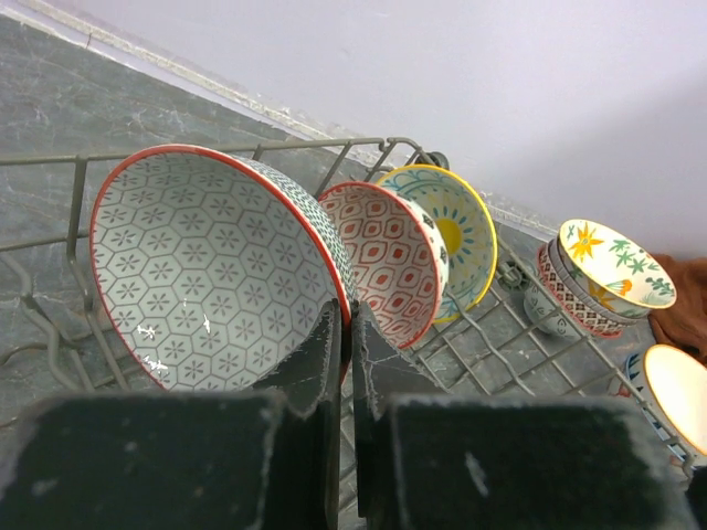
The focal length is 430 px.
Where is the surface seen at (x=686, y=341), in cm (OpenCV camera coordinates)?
(47.2, 10.7, 60.4)

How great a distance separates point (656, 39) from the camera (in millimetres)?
420

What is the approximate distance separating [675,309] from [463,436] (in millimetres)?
764

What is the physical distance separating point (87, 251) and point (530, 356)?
15.64 inches

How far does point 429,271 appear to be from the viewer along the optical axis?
0.307 metres

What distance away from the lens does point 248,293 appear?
0.190m

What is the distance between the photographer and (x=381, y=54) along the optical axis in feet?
1.354

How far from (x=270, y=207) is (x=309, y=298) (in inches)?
1.58

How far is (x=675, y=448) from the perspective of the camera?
0.366 m

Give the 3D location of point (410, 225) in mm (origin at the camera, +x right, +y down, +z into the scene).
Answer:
(41, -29, 311)

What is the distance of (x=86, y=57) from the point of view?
37.8cm

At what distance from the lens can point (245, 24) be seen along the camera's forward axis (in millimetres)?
391

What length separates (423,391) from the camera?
0.076m

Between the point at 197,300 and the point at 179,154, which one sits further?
the point at 197,300

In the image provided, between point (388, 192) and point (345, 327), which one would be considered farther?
point (388, 192)

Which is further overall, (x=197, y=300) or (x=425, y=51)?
(x=425, y=51)

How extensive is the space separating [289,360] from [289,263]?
88 mm

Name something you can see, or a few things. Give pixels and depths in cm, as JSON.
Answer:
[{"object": "red diamond bowl", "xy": [387, 260], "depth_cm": 33.3}, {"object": "yellow-rimmed bowl", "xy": [451, 230], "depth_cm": 35.9}, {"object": "hexagon-patterned bowl", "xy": [210, 271], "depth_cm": 18.9}]
